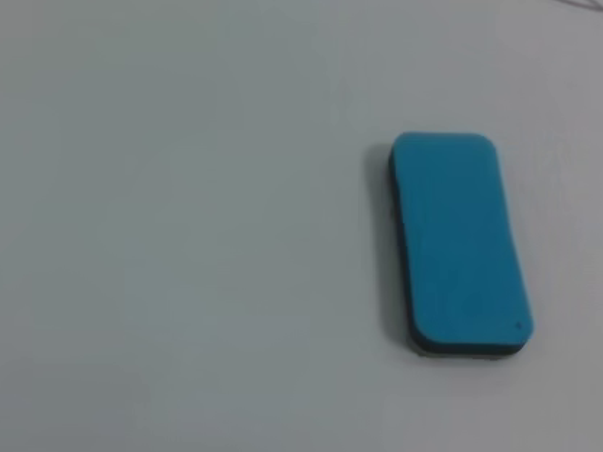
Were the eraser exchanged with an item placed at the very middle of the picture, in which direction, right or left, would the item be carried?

right

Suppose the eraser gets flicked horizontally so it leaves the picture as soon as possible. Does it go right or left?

right

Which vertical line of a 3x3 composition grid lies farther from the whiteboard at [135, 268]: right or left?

right

